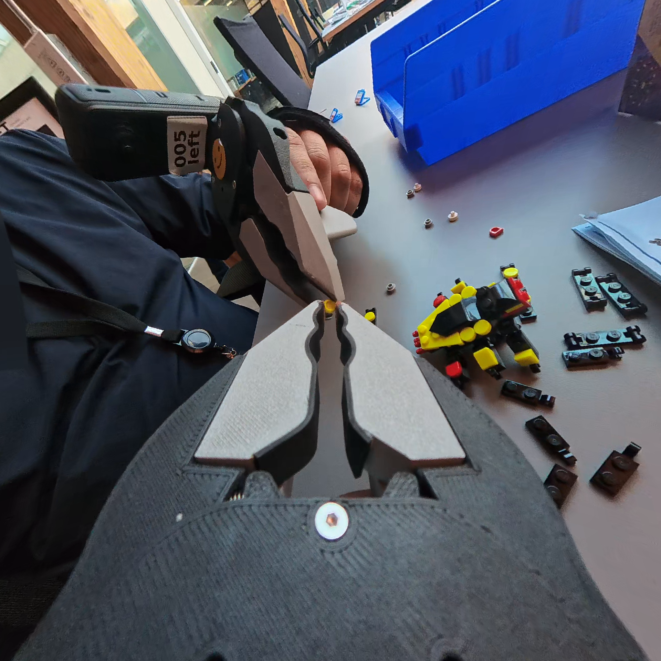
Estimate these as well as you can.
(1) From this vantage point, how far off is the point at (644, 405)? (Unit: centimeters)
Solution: about 12.0 cm
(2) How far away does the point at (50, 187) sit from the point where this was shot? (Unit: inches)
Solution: about 11.4 in
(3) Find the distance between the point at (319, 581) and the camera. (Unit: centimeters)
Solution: about 4.3 cm
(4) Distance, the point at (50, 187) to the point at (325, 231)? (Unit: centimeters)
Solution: about 33.1 cm
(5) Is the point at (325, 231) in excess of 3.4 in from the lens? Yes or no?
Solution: yes
